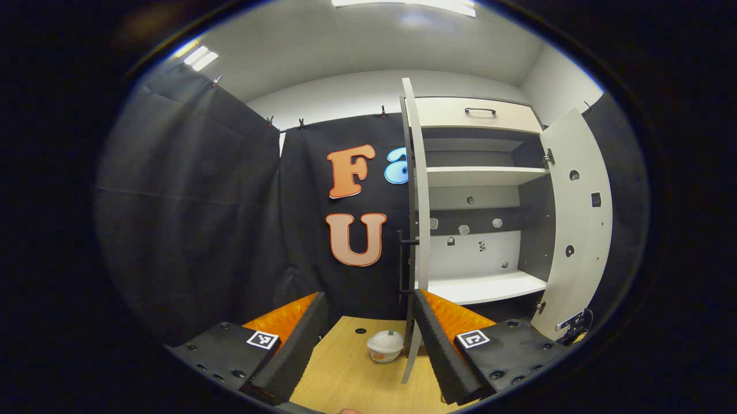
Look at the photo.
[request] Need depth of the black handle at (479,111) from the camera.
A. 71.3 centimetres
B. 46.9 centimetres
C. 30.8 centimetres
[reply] B. 46.9 centimetres
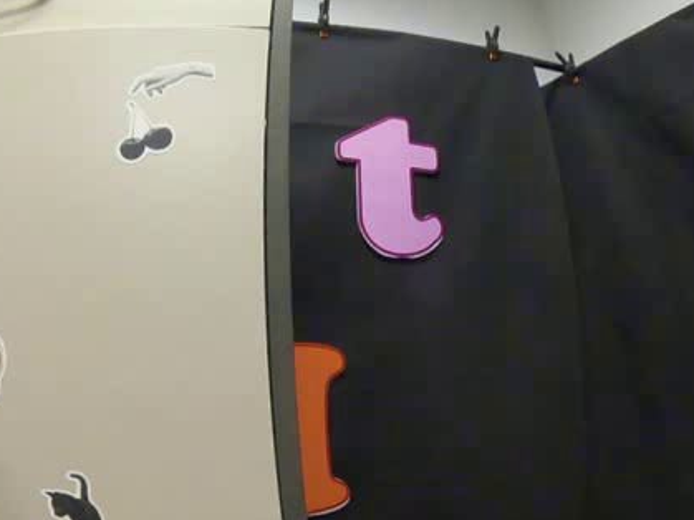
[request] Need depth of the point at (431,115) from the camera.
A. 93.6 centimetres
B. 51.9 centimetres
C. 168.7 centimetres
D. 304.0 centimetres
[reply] A. 93.6 centimetres
